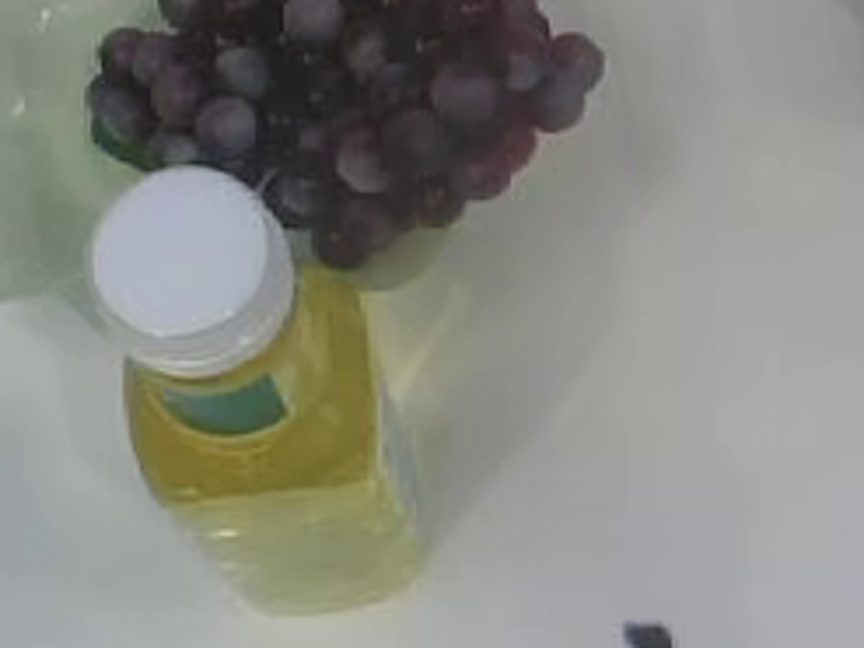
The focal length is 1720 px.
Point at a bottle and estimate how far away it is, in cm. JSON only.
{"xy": [260, 415], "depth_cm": 38.9}
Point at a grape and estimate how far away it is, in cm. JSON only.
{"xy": [313, 12], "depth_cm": 51.0}
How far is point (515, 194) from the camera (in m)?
0.569
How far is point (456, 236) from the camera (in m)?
0.567
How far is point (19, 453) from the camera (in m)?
0.557
